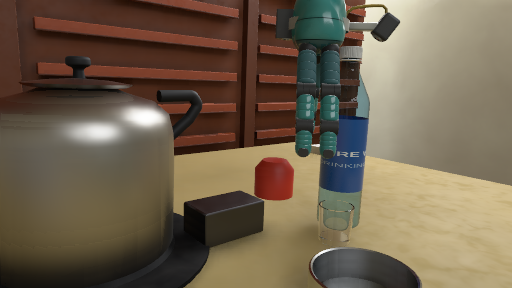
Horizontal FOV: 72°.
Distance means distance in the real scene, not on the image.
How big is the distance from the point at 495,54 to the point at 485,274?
161.5cm

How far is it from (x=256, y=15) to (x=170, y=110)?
510 millimetres

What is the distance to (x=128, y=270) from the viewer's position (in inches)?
14.36

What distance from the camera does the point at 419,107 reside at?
1956mm

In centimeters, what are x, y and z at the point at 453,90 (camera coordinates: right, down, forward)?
(101.8, -27.6, 181.3)

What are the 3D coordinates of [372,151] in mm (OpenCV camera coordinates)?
(731, 47, 2206)

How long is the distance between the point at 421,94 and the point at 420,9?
0.458 m

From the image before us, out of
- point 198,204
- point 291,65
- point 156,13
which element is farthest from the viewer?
point 291,65

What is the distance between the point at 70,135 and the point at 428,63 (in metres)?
1.973

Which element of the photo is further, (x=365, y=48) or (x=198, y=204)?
(x=365, y=48)

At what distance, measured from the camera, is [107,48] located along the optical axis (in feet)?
3.479

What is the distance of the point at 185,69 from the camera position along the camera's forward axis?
1.235 meters

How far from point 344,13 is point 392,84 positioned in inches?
73.18

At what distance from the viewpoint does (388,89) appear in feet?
6.853

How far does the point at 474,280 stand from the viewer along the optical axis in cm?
40.3

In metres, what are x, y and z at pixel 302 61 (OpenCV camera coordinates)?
(0.046, -0.081, 0.346)

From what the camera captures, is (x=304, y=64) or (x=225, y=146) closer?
(x=304, y=64)

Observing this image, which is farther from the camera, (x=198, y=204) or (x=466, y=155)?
(x=466, y=155)

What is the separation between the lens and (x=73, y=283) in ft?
1.105

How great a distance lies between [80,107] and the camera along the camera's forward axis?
330 mm

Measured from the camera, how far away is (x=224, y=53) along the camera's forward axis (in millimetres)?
1327

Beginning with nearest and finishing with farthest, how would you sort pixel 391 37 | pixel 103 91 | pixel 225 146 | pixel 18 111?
pixel 18 111 → pixel 103 91 → pixel 225 146 → pixel 391 37

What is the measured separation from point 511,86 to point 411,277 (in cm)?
168.6
